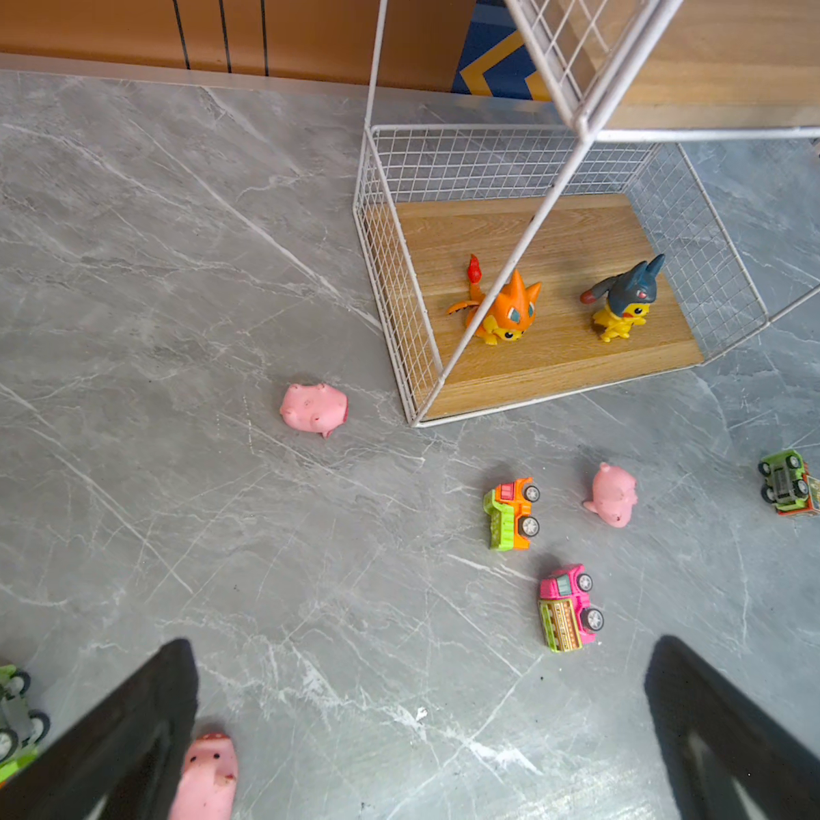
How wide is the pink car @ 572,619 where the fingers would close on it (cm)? approximately 3 cm
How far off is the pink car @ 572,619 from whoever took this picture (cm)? approximately 31 cm
